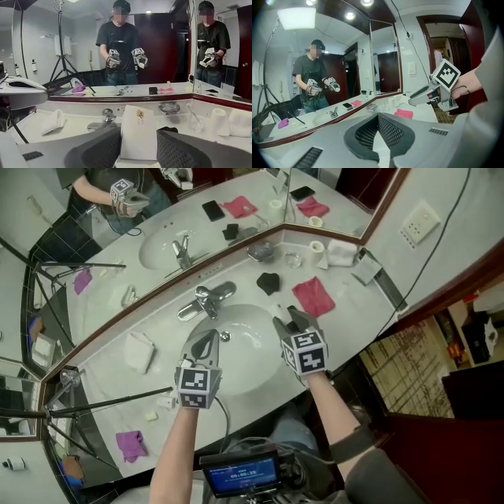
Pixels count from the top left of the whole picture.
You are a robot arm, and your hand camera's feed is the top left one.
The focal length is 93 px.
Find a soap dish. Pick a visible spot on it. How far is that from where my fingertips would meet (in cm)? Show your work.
Where the fingertips would meet: at (133, 125), depth ≈ 10.7 cm
Soap dish: at (169, 108), depth ≈ 44.9 cm
Forward = object depth − fingertip depth = 44.9 − 10.7 = 34.2 cm
Right of the fingertips ≈ 15.8 cm
Down from the fingertips ≈ 7.9 cm
Straight-line distance = √(forward² + right² + down²) = √(34.2² + 15.8² + 7.9²) = 38.5 cm
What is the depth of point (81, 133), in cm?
39.7
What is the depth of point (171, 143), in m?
0.08
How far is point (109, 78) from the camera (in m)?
1.17
